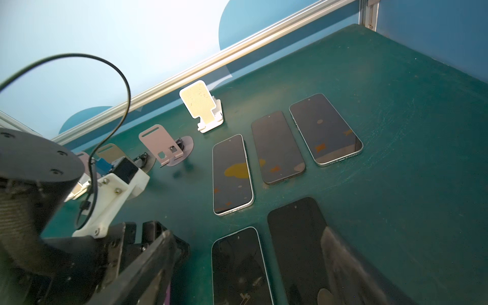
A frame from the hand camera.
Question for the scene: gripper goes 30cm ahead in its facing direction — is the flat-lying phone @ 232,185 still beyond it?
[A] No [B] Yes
A
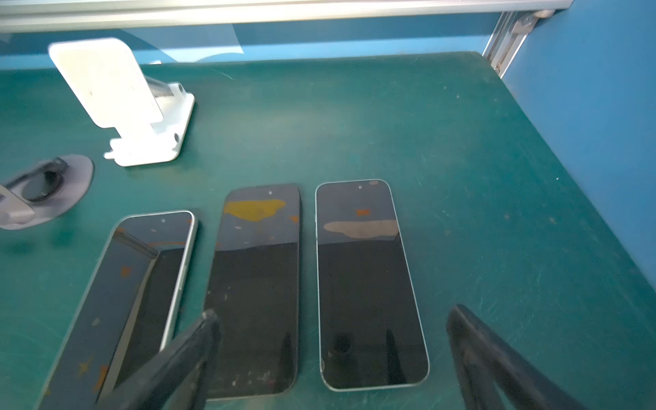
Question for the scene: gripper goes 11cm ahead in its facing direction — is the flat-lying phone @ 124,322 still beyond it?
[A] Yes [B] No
B
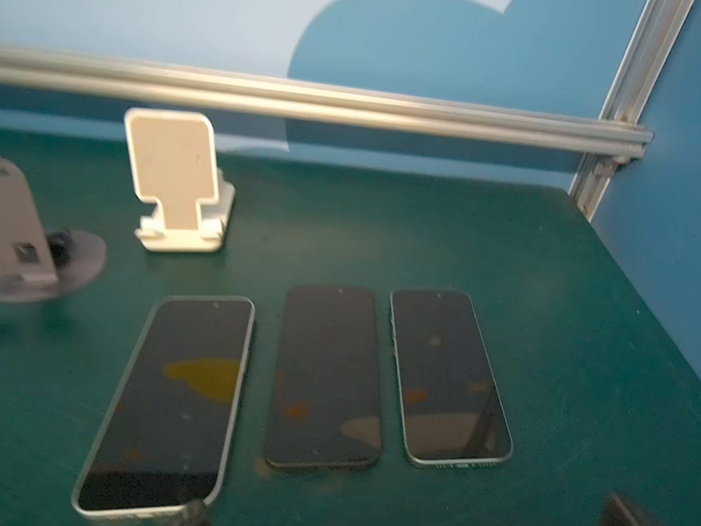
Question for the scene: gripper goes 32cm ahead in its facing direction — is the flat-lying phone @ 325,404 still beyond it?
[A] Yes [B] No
B
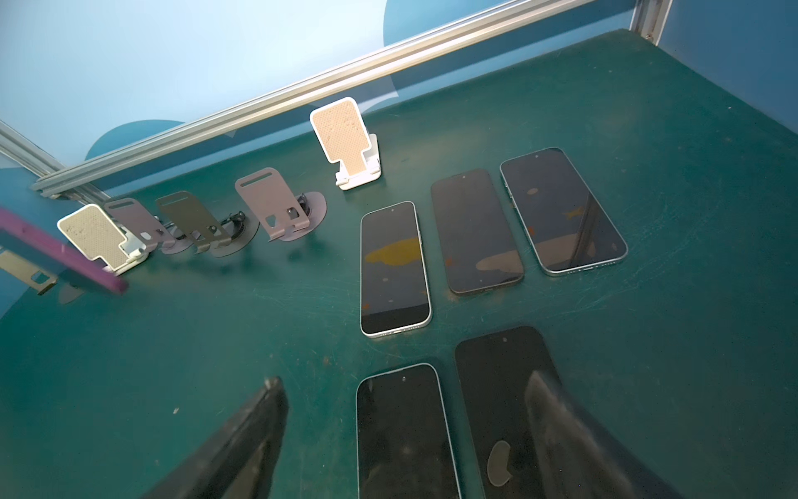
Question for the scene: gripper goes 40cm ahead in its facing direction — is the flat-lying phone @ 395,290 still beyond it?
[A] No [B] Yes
A
